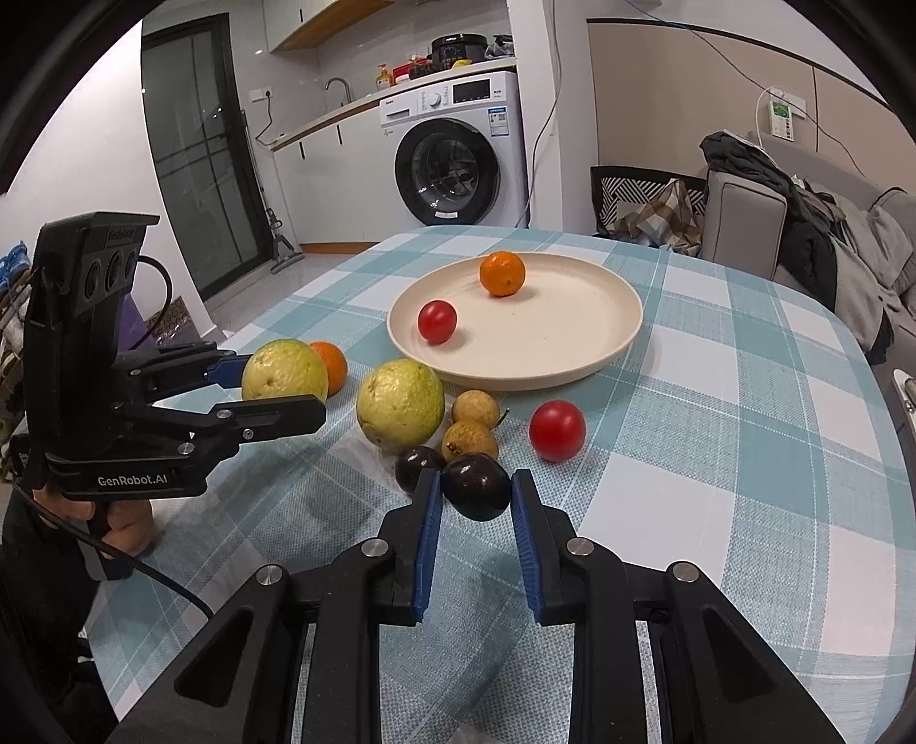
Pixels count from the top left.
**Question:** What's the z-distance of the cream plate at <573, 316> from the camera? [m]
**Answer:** Its depth is about 0.278m.

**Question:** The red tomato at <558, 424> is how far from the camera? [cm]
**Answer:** Depth: 16.3cm.

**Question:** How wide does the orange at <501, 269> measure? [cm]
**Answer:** Looks like 4.1cm.

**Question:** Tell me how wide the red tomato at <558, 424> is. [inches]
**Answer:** Somewhere near 1.1in.

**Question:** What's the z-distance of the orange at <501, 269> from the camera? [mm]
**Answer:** Around 291mm.

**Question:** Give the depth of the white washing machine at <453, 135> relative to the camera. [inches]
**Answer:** I'd estimate 39.6in.

